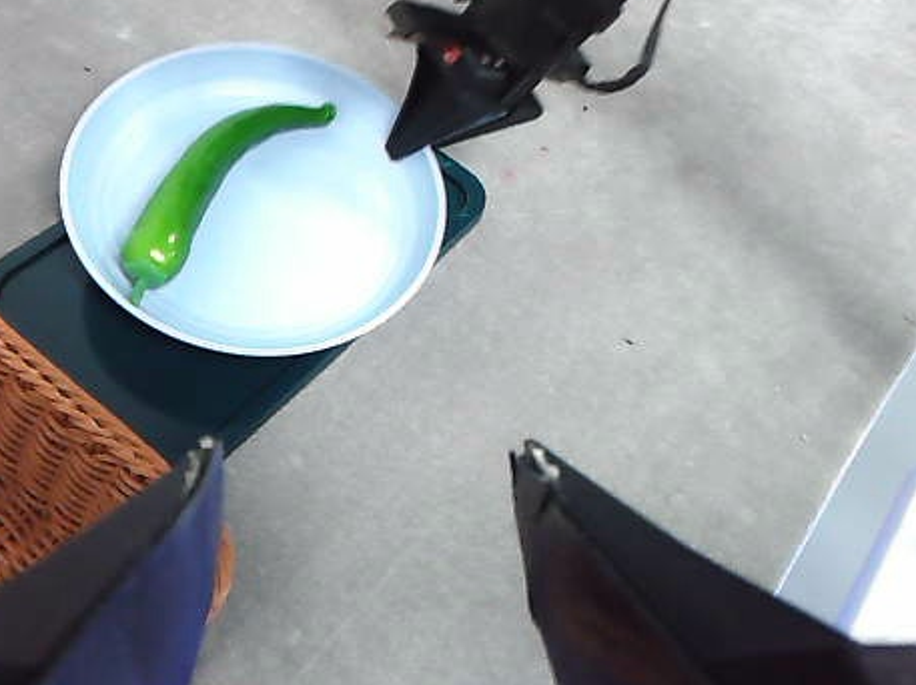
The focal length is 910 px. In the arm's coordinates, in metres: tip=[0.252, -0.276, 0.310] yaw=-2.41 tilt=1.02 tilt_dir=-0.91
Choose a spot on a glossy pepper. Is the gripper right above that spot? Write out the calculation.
Glossy pepper: at (159, 243)
Where the gripper would land: below the picture
Gap right in the picture ≈ -0.080 m
Gap up in the picture ≈ 0.240 m
Picture right, in the arm's axes = (cos(yaw), sin(yaw)) = (cos(-2.41), sin(-2.41)) = (-0.744, -0.668)
Picture up, in the arm's axes = (-sin(yaw), cos(yaw)) = (0.668, -0.744)
Move = gap right · picture right + gap up · picture up = -0.080 · (-0.744, -0.668) + 0.240 · (0.668, -0.744) = (0.220, -0.125) m
Goal = tip + move = (0.252, -0.276) + (0.220, -0.125) = (0.472, -0.401) m
Length of the move = √(0.220² + (-0.125)²) = 0.253 m
Lined up (within 0.02 m)? 0.253 ≥ 0.02, so no
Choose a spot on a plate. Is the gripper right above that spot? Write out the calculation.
Plate: at (319, 237)
Where the gripper would land: below the picture
Gap right in the picture ≈ 0.002 m
Gap up in the picture ≈ 0.285 m
Picture right, in the arm's axes = (cos(yaw), sin(yaw)) = (cos(-2.41), sin(-2.41)) = (-0.744, -0.668)
Picture up, in the arm's axes = (-sin(yaw), cos(yaw)) = (0.668, -0.744)
Move = gap right · picture right + gap up · picture up = 0.002 · (-0.744, -0.668) + 0.285 · (0.668, -0.744) = (0.189, -0.213) m
Goal = tip + move = (0.252, -0.276) + (0.189, -0.213) = (0.441, -0.489) m
Length of the move = √(0.189² + (-0.213)²) = 0.285 m
Lined up (within 0.02 m)? 0.285 ≥ 0.02, so no
